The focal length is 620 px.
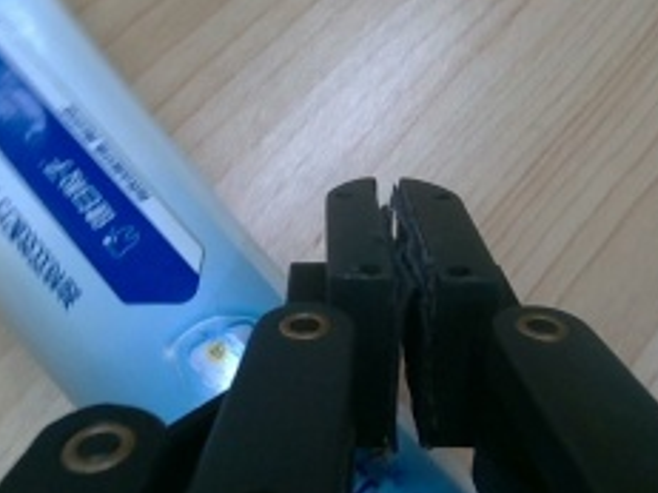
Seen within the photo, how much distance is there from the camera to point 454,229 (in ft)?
0.301

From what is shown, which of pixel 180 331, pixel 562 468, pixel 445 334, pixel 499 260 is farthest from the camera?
pixel 499 260

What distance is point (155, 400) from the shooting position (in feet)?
0.313

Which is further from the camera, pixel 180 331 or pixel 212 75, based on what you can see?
pixel 212 75

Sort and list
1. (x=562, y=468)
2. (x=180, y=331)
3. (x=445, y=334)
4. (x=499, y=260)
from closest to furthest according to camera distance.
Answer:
(x=562, y=468) → (x=445, y=334) → (x=180, y=331) → (x=499, y=260)

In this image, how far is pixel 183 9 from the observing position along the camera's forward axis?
14.2 centimetres

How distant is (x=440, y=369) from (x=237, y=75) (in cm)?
8.6

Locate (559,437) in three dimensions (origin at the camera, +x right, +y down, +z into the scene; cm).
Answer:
(2.2, 1.8, 5.7)

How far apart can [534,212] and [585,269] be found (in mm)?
16

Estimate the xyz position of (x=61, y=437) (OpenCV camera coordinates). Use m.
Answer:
(-0.026, 0.019, 0.061)

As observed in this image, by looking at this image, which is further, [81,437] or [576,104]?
[576,104]

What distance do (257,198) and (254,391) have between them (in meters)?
0.071

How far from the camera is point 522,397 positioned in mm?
66

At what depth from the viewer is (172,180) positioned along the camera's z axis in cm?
12.1

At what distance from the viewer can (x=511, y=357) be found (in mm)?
69

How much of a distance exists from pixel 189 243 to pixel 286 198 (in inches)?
0.98

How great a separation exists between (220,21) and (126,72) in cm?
2.4

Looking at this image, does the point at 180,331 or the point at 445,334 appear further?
the point at 180,331

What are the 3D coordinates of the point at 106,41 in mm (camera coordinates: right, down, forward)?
(-50, -46, 139)

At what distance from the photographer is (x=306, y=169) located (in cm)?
13.3

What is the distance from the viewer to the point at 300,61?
0.461 feet

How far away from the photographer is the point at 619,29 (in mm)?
147

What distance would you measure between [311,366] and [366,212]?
0.115 ft
